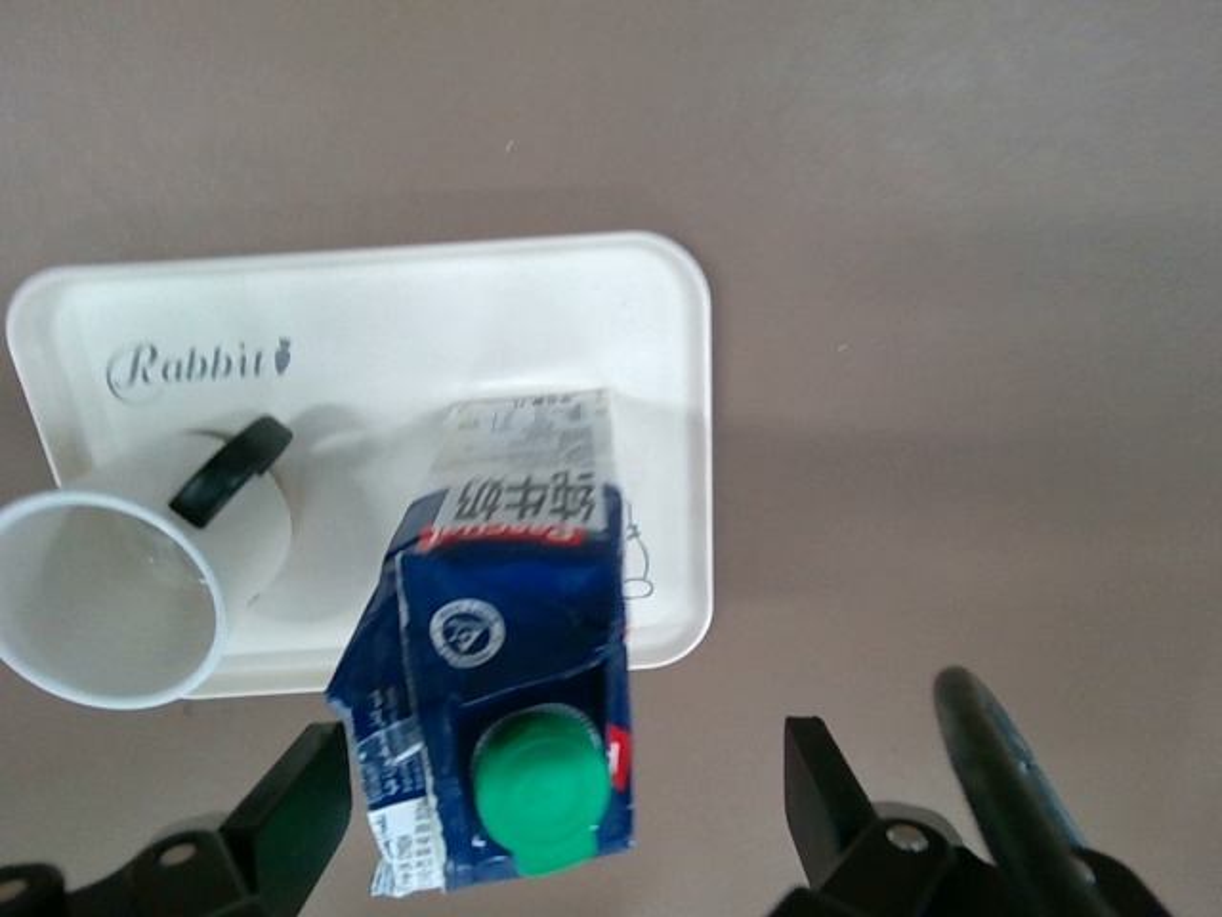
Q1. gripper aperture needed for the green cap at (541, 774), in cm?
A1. About 3.0 centimetres

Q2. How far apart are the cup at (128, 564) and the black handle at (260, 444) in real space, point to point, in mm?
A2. About 113 millimetres

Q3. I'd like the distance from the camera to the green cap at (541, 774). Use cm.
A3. About 16.3 centimetres

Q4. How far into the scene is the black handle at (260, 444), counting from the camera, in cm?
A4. About 29.4 centimetres

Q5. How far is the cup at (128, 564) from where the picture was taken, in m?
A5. About 0.343 metres

